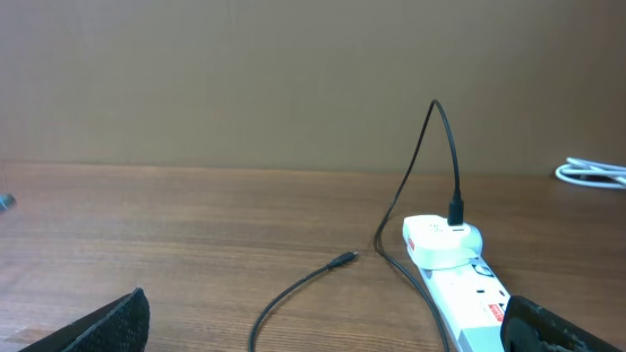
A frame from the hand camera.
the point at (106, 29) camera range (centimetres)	60
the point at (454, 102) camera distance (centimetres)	57
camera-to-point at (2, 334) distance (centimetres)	33
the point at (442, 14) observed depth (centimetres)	52
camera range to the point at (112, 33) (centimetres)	60
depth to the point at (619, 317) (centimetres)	32
